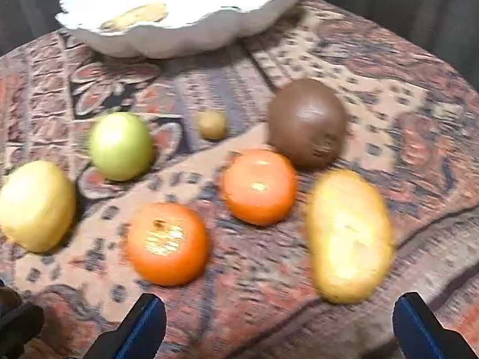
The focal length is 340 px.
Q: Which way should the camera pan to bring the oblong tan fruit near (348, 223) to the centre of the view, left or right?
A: right
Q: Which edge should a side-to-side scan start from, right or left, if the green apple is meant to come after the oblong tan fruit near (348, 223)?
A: right
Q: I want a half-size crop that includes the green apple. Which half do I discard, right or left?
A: right
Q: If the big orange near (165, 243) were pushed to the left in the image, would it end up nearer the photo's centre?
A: no
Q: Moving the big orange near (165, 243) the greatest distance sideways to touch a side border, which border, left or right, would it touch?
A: right
